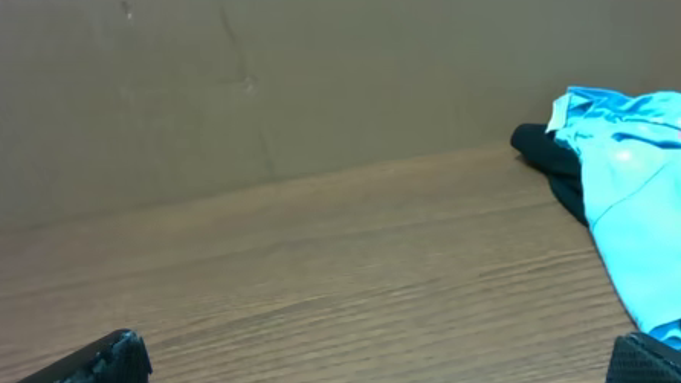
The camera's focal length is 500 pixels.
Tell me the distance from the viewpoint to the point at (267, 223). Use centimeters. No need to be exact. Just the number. 56
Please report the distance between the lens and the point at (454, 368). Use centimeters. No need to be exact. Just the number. 32
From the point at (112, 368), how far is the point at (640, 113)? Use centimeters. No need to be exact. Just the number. 59
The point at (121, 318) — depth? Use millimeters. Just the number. 456
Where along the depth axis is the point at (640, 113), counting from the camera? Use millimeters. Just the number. 525
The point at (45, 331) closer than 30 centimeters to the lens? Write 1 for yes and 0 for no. 0
